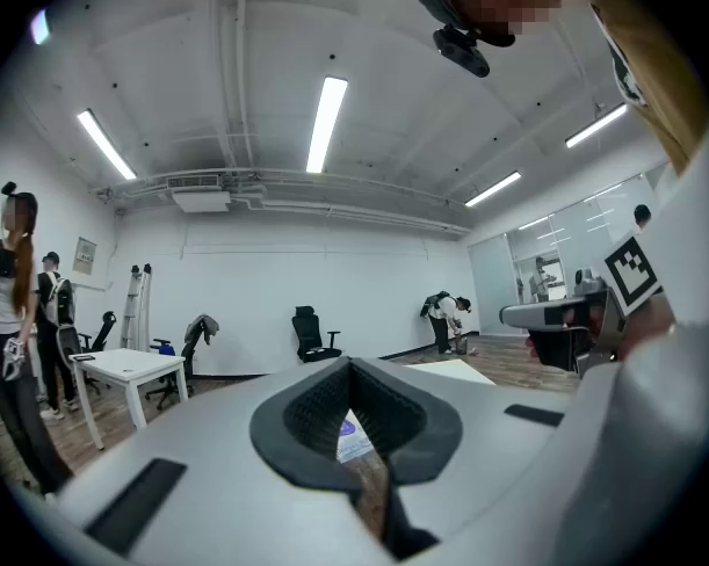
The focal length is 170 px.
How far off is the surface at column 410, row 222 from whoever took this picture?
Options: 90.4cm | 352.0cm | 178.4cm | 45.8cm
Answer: 352.0cm
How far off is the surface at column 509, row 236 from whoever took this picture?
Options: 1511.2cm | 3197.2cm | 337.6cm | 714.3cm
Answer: 337.6cm
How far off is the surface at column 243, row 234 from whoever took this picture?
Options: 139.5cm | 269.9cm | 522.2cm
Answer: 269.9cm
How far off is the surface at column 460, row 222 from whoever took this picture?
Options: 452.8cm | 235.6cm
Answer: 452.8cm
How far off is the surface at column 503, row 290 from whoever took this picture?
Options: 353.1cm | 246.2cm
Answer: 353.1cm
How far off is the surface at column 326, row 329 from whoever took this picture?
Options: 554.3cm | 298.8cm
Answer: 298.8cm
